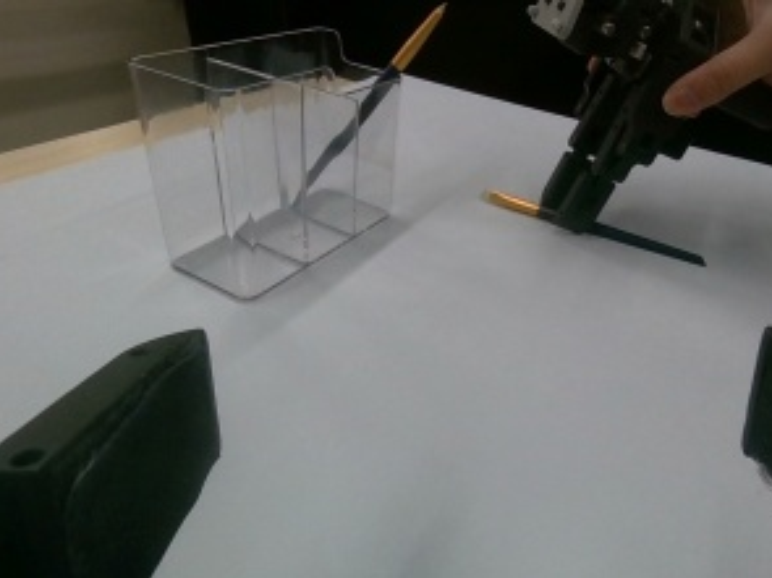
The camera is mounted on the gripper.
[INFO] the organizer camera distance: 24.2 centimetres
[INFO] the organizer width (real): 12.9 centimetres
